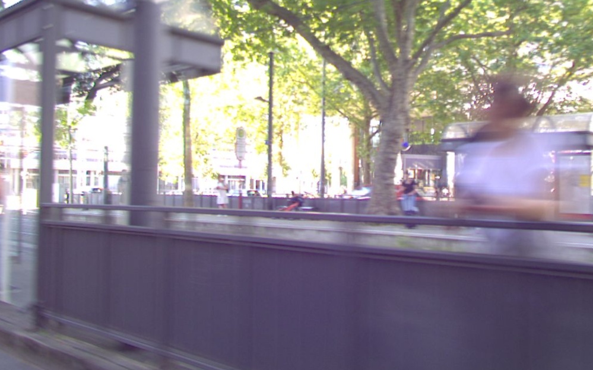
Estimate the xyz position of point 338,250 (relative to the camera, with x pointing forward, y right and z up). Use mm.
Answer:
(13015, 920, -1395)

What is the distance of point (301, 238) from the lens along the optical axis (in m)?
15.4

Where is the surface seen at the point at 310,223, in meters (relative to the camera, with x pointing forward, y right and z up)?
(17.43, 0.42, -1.11)

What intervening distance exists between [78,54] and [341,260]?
18.8 feet

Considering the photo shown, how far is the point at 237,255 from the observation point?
12.2 meters

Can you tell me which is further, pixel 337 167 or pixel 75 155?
pixel 337 167

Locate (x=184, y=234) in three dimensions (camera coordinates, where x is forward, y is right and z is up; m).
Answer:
(18.06, -3.34, -1.44)

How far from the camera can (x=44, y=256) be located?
9.28m

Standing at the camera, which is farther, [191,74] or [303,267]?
[303,267]

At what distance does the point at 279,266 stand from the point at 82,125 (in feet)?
101

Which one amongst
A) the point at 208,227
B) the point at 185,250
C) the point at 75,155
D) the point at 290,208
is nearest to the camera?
the point at 290,208

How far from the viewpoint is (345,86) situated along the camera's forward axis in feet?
132

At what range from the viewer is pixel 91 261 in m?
8.63

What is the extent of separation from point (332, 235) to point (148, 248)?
473 centimetres

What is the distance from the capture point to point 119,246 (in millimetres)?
14107

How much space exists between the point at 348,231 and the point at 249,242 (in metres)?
2.52

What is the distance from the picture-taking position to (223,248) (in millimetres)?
13075

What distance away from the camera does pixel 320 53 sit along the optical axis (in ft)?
63.0

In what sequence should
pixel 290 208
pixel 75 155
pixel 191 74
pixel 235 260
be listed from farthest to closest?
pixel 75 155
pixel 235 260
pixel 191 74
pixel 290 208

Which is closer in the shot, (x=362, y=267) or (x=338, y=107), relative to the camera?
(x=362, y=267)

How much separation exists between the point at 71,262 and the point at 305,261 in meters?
4.11

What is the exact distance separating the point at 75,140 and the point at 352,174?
4421 cm

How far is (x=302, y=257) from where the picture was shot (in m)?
11.6
